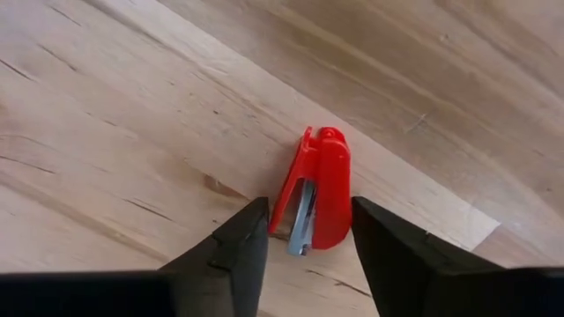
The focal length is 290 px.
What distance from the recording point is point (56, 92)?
3.84 inches

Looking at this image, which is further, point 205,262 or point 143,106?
point 143,106

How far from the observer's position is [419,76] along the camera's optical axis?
9.1cm

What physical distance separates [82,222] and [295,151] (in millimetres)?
94

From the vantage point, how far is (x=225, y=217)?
11.3 cm

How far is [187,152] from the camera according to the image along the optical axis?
104 mm

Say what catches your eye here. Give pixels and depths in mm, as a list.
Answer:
- small red stapler [315, 190]: 103 mm

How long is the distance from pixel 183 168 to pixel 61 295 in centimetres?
7.3

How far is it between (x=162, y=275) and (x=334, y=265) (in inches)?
3.80

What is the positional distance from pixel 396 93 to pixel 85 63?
10.4 centimetres

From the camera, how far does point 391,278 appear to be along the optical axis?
0.246ft

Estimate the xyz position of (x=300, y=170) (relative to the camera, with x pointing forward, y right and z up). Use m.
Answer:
(0.099, 0.005, -0.004)

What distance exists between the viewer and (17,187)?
112 millimetres

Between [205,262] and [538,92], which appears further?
[538,92]

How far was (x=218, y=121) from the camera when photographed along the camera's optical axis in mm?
99

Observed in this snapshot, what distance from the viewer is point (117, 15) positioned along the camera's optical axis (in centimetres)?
8.8

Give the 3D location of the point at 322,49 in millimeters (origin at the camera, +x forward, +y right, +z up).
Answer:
(90, 12, 35)
